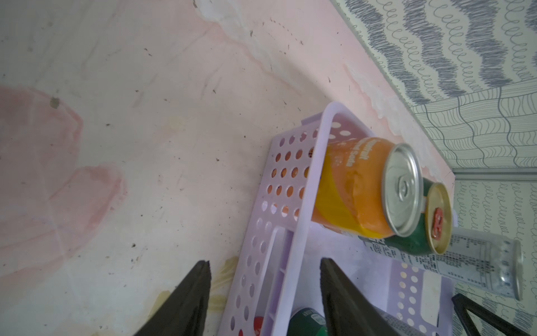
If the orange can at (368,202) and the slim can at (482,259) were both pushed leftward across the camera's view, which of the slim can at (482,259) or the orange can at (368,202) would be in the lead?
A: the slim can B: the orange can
B
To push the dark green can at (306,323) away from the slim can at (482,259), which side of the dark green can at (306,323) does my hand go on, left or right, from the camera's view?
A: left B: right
B
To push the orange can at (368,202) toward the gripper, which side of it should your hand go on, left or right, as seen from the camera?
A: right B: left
A
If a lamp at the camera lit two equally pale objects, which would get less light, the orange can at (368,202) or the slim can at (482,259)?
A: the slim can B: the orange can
A
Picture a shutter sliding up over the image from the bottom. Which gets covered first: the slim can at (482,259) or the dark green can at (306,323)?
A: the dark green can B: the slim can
A
